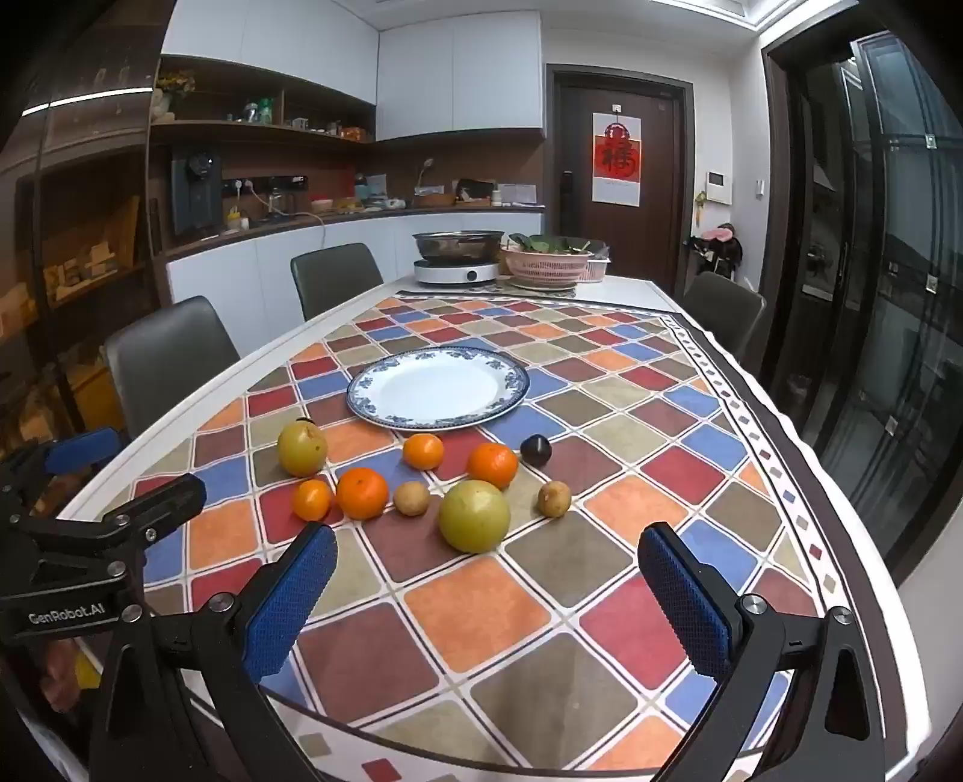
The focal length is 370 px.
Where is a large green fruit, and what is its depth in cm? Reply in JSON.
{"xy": [473, 514], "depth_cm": 22.8}
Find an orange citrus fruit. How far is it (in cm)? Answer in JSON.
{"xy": [493, 462], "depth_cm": 28.3}
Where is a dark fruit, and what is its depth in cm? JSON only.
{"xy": [536, 449], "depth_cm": 31.6}
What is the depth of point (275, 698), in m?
0.14
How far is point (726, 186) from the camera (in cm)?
168.9
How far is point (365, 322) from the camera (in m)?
0.72
